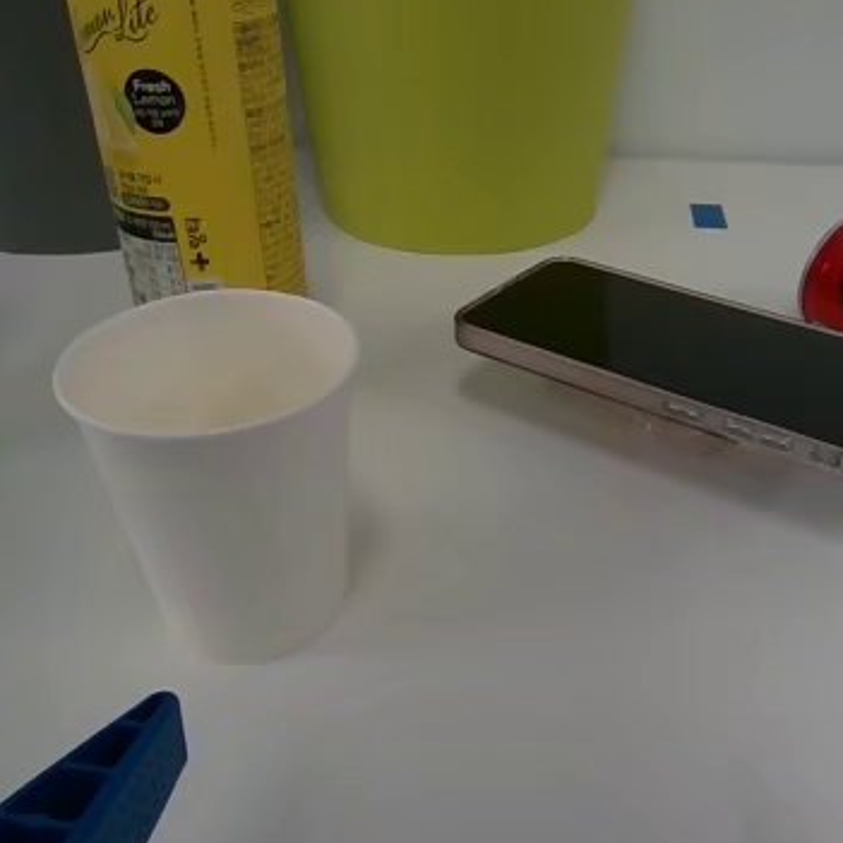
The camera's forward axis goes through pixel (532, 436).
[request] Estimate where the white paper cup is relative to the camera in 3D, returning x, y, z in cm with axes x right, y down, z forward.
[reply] (-6.7, 0.3, 20.5)
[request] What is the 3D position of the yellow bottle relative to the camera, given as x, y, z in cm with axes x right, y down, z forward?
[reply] (-10.6, -12.5, 27.7)
